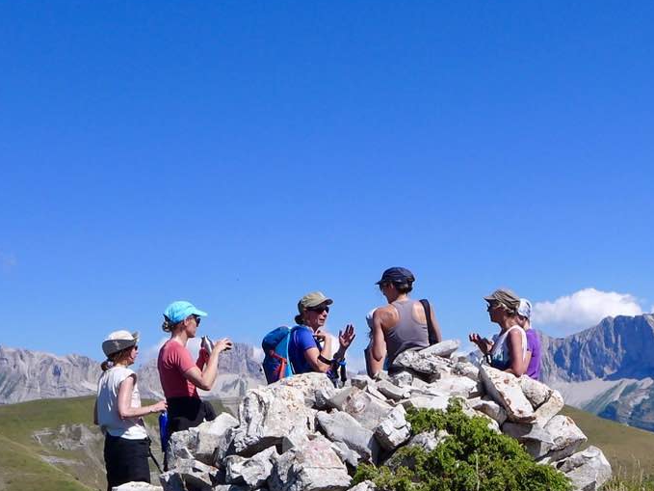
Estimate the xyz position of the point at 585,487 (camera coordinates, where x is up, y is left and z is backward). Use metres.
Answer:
(-3.37, -3.52, -11.83)

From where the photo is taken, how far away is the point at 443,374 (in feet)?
45.3

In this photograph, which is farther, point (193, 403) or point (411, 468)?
point (193, 403)

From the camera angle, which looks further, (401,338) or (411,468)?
(401,338)

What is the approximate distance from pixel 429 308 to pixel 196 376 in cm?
402

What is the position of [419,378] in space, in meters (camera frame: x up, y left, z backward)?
(-2.10, -1.46, -13.94)

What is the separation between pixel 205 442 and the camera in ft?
42.1

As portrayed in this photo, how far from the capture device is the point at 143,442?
13.7 metres

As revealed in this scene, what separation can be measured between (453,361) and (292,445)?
3.59m

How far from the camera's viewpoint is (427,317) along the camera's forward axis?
15.2 meters

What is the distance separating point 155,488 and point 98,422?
144 centimetres

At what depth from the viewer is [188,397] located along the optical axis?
14.1 metres

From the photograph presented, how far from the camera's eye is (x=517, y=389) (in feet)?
42.0

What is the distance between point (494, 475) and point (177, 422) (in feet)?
17.7

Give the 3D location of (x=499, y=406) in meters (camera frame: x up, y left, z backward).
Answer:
(-2.34, -2.46, -12.60)

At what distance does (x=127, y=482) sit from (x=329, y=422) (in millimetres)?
3189

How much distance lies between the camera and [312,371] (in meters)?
14.6

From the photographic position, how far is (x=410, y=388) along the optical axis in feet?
42.9

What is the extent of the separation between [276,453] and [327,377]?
2.64m

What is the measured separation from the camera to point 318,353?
48.4ft
